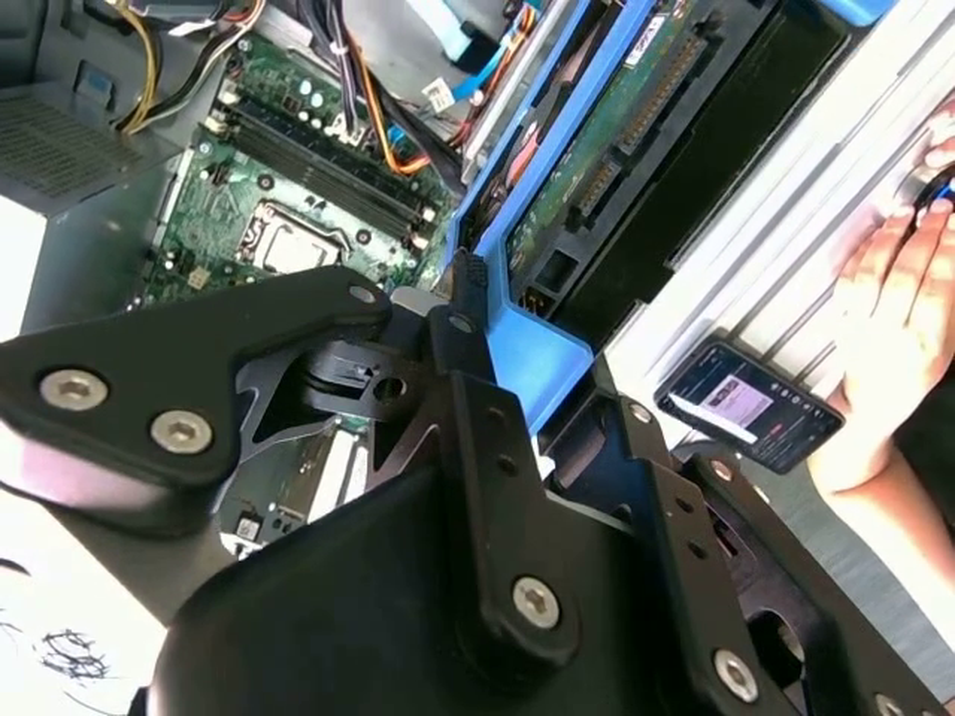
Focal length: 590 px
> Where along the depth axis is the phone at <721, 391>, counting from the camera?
19.5in.
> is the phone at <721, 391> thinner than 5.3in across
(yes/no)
Yes.
